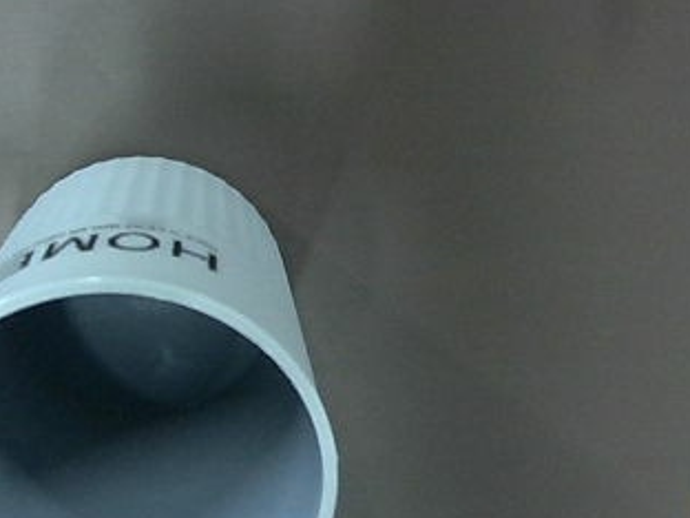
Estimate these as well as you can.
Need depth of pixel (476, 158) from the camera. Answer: 27.7 cm
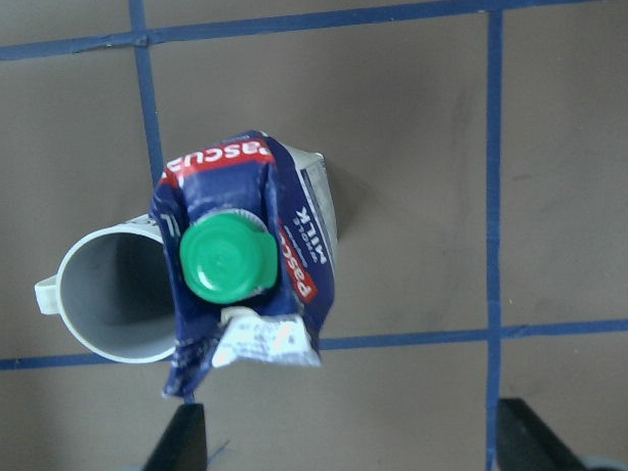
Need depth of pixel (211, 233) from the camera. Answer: 16.0 cm
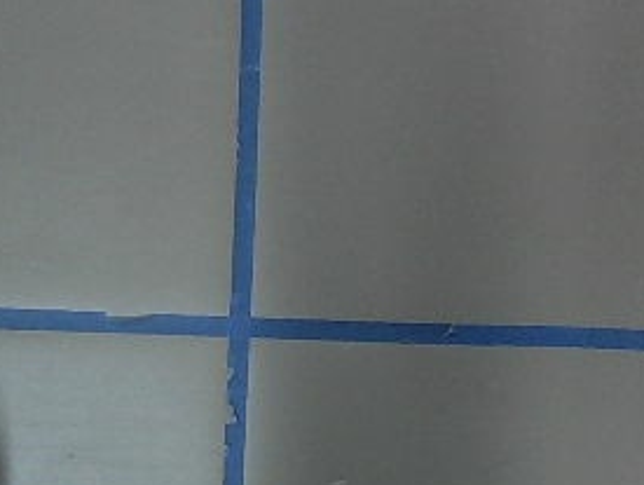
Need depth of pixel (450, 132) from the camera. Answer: 52.7 cm
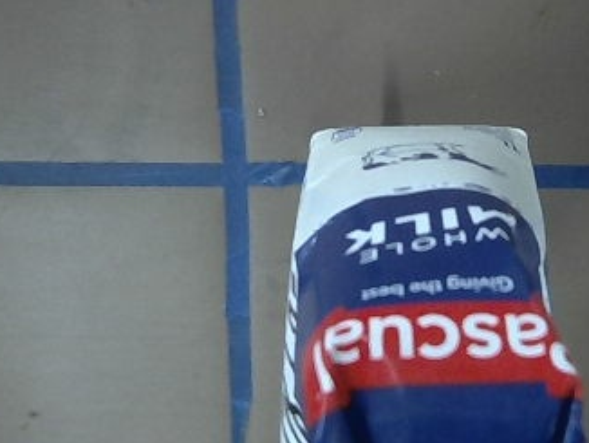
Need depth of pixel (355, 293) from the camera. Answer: 15.2 cm
